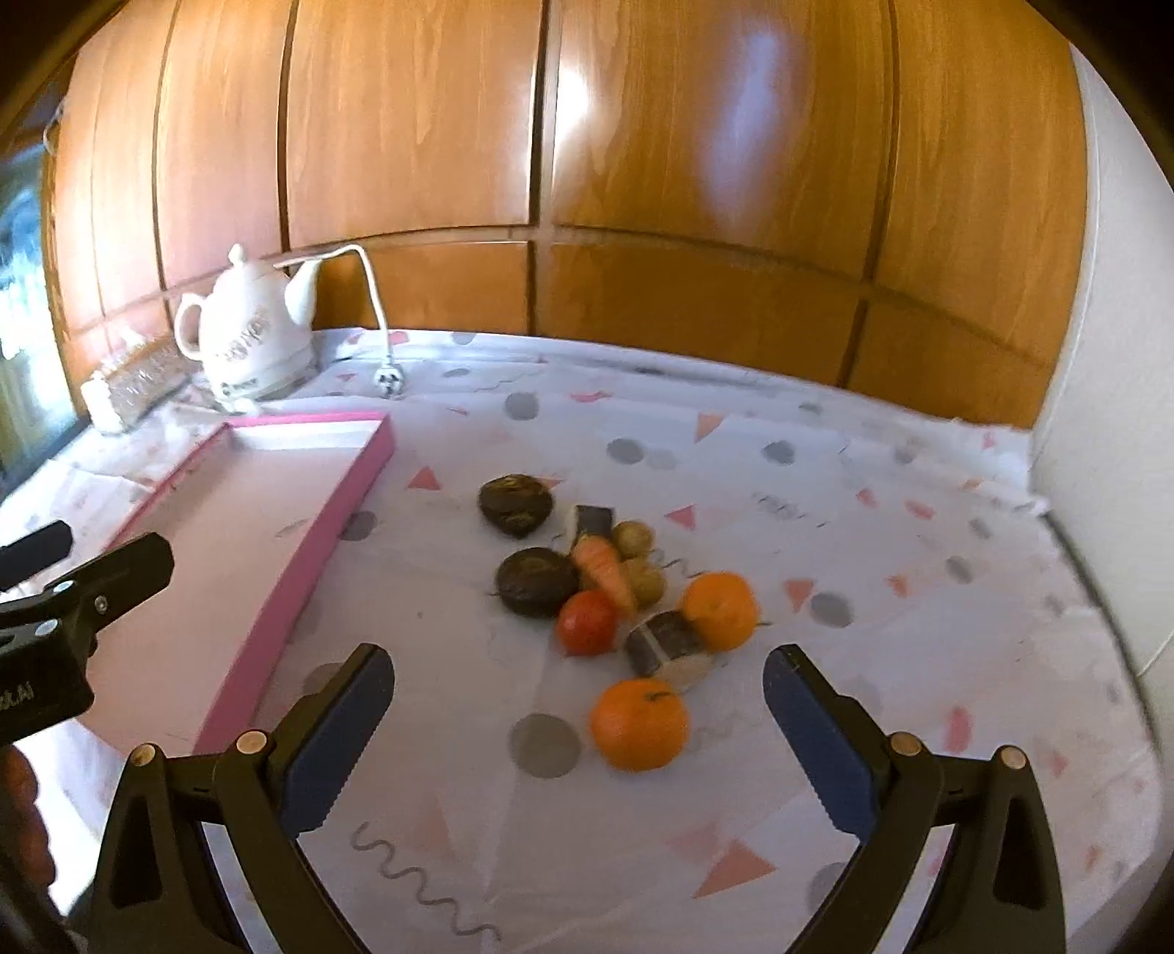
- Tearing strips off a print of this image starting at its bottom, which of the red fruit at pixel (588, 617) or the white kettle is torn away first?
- the red fruit
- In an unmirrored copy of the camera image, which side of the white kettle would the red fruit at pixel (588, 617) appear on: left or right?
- right
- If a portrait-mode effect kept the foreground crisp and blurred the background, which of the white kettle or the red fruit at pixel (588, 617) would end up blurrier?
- the white kettle
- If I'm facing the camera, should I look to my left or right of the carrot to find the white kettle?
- right
